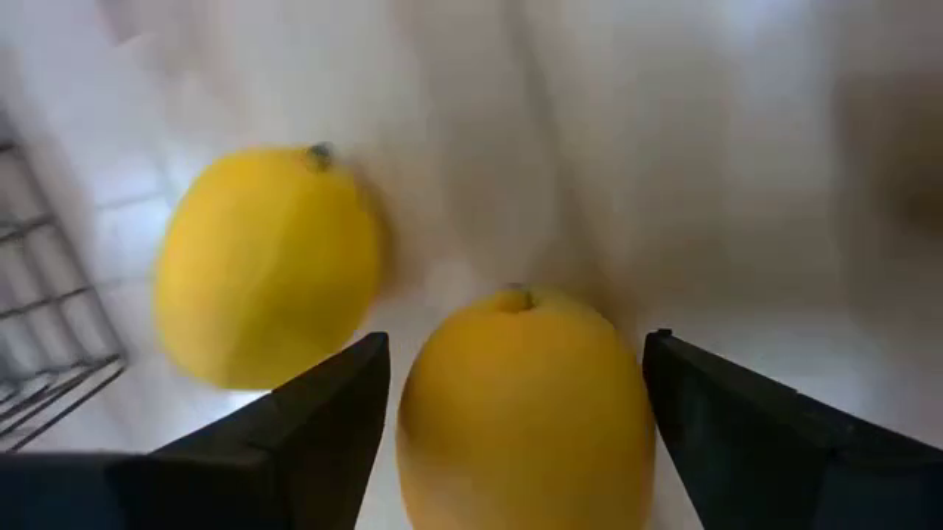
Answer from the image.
Measuring in pixels up from the bottom edge of the photo, is the lemon at a greater height than the yellow-orange fruit at (525, 412)?
Answer: Yes.
To drag the lemon away from the centre of the photo, which way should it be pulled, left or right?
Answer: Left.
Where, right or left, would the lemon be in a left-right mirrored copy of the picture?
Answer: Right.
